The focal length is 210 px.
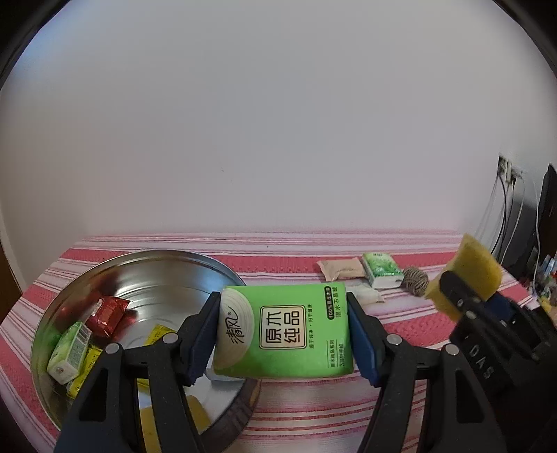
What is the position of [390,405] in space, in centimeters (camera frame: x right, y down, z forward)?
(3.1, 4.7, 4.0)

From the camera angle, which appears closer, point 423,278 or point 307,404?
point 307,404

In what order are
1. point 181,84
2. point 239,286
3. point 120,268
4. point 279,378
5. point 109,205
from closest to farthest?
point 279,378 < point 239,286 < point 120,268 < point 181,84 < point 109,205

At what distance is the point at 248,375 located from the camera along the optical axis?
0.079 m

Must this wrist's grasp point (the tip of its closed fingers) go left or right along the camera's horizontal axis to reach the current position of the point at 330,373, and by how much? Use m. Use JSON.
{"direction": "right", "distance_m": 0.021}

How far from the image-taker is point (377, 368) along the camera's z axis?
0.060m

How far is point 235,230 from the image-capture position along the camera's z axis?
474mm

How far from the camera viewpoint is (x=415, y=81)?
0.322 m

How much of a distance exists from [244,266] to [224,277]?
12.9 cm

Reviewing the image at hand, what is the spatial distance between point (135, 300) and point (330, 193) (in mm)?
411

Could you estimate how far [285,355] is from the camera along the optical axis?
83mm

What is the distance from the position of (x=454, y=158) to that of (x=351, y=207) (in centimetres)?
35.3

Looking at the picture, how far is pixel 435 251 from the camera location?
1.354ft

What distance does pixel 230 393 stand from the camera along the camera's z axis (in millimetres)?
157

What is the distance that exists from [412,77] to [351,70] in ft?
0.526

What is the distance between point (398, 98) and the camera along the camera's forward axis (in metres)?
0.346

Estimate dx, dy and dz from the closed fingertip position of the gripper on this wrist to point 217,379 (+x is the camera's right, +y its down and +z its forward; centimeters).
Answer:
(-5.9, 9.8, 3.2)

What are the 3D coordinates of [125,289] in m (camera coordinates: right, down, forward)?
(-0.215, 0.074, 0.236)

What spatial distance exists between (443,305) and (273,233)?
0.391m

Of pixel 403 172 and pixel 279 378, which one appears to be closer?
pixel 279 378

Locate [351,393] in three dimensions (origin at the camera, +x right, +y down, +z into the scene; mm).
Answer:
(69, 154, 161)

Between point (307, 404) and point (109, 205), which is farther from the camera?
point (109, 205)

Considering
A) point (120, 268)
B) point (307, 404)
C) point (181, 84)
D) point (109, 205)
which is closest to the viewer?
point (307, 404)

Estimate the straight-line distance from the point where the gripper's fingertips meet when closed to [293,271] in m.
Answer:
0.221

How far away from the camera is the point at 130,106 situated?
319 millimetres

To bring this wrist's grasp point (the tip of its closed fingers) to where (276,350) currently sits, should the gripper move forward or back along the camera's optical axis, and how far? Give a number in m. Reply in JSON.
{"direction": "back", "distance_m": 0.046}

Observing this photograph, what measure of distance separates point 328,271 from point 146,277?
26.6 cm
